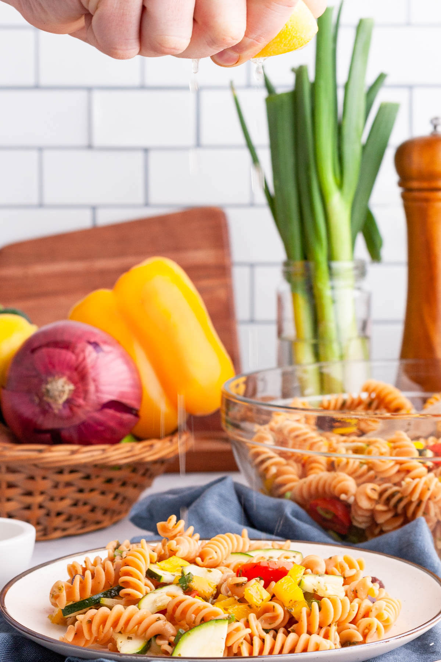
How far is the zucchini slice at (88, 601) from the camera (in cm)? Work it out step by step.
Opposite edges: (62, 612), (123, 588)
Real size ≈ 5.9 cm
Size in the image = √((123 - 62)² + (612 - 588)²) = 66 px
Focal length ≈ 1700 px
Depth = focal length · real size / size in the image = 1700 · 5.9 / 66 = 152.0 cm
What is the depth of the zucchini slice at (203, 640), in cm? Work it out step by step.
Opposite edges: (172, 650), (224, 650)
Real size ≈ 4.0 cm
Size in the image = 224 - 172 = 52 px
Depth = focal length · real size / size in the image = 1700 · 4.0 / 52 = 130.8 cm
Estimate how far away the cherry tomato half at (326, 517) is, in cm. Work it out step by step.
Opposite edges: (306, 510), (350, 510)
Real size ≈ 4.8 cm
Size in the image = 350 - 306 = 44 px
Depth = focal length · real size / size in the image = 1700 · 4.8 / 44 = 185.5 cm
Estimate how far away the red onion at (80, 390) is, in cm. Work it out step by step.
Opposite edges: (1, 390), (141, 390)
Real size ≈ 16.0 cm
Size in the image = 141 - 1 = 140 px
Depth = focal length · real size / size in the image = 1700 · 16.0 / 140 = 194.3 cm
